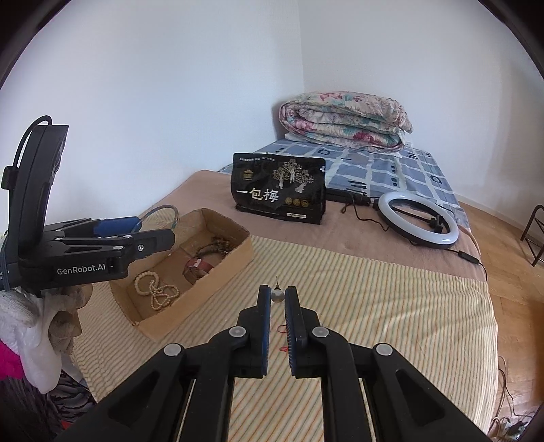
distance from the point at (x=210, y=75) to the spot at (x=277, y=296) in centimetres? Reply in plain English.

Close to 87.6 cm.

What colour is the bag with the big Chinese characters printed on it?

The bag is black.

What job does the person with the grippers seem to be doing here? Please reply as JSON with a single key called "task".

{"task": "handling small accessories, with an open box of them beside the striped cloth"}

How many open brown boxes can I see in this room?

Just one

